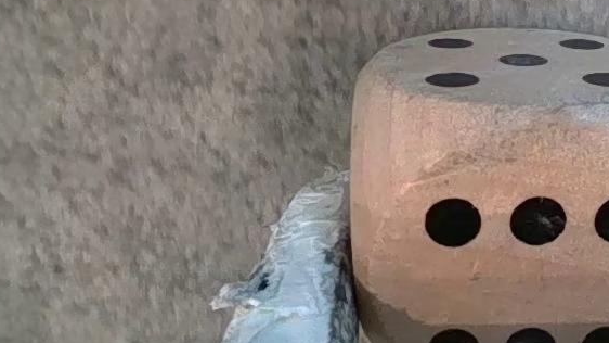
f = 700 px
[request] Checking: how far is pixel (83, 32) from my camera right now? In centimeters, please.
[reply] 15.7
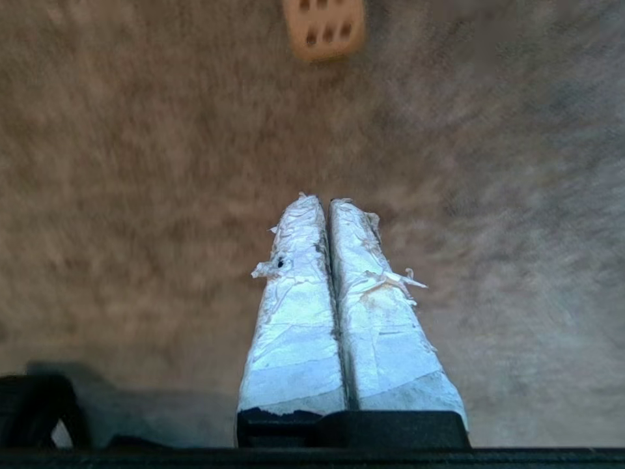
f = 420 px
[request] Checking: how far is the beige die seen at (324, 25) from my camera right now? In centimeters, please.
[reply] 28.0
